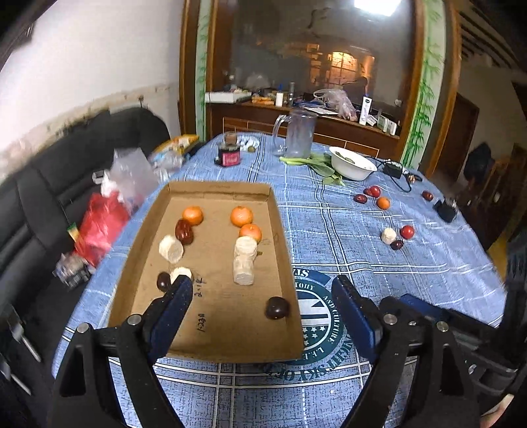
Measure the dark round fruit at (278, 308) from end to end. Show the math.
Real span ≈ 2.7 cm
Opposite edges: (265, 307), (289, 309)
Span in pixels = √((289 - 265)² + (309 - 307)²) = 24 px
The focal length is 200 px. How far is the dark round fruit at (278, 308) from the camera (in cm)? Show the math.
Depth = focal length × real span / span in pixels = 200 × 2.7 / 24 = 22.5 cm
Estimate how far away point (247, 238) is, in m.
0.27
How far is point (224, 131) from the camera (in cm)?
124.7
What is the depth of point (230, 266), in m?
0.27
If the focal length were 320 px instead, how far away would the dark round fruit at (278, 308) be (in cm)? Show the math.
Depth = focal length × real span / span in pixels = 320 × 2.7 / 24 = 36.0 cm
